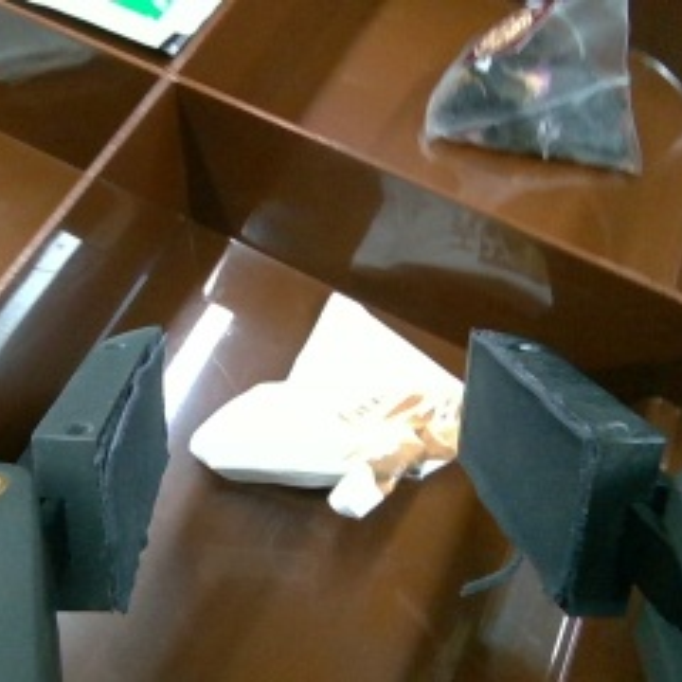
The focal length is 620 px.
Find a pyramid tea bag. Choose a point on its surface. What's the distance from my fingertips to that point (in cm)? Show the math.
Where the fingertips would meet: pixel (314, 382), depth ~ 11.4 cm
Pyramid tea bag: pixel (544, 75), depth ~ 16.0 cm
Ahead = object depth - fingertip depth = 16.0 - 11.4 = 4.6 cm
Right of the fingertips ~ 6.4 cm
Down from the fingertips ~ -7.7 cm
Distance = sqrt(ahead**2 + right**2 + down**2) = sqrt(4.6**2 + 6.4**2 + (-7.7)**2) = 11.0 cm
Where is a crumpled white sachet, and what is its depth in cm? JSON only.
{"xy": [336, 413], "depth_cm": 13.2}
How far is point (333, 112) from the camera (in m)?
0.181
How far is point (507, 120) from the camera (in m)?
0.168
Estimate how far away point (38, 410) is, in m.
0.122
